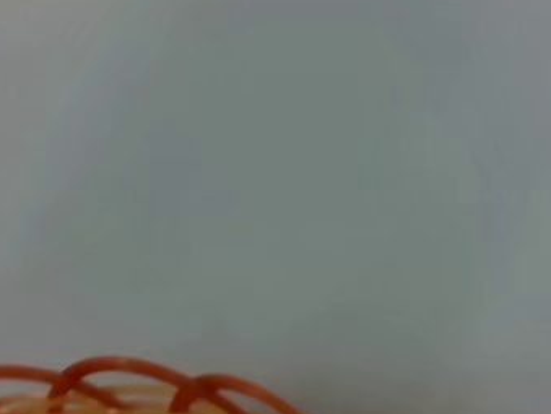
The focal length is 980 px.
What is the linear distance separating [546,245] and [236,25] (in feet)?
0.383

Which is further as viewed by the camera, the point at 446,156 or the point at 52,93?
the point at 52,93

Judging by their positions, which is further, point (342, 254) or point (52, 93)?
point (52, 93)

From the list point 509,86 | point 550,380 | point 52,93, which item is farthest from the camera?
point 52,93

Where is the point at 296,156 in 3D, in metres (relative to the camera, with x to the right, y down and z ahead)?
(0.006, -0.014, 0.274)

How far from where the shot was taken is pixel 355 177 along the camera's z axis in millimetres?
266

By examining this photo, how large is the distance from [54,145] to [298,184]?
0.269 feet

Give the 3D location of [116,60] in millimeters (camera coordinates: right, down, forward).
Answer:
(-50, -45, 309)

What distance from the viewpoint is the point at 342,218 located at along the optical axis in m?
0.262

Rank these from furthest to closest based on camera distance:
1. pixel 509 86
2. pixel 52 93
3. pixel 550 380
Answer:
pixel 52 93, pixel 509 86, pixel 550 380

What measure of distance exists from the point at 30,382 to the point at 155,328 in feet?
0.123

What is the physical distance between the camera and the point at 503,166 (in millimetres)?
254

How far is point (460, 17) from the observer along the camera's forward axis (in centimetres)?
27.6

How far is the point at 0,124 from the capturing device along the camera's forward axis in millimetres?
314

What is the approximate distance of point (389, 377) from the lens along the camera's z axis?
0.240 meters

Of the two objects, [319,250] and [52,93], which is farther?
[52,93]

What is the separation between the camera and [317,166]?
27.1 cm

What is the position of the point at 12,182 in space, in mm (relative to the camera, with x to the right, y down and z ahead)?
(-81, -7, 303)

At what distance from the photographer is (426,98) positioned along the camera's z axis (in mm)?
269

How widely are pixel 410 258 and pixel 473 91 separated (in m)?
0.049

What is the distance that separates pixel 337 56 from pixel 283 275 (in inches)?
2.65

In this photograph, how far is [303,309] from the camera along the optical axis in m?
0.255

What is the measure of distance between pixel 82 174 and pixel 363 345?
105 mm
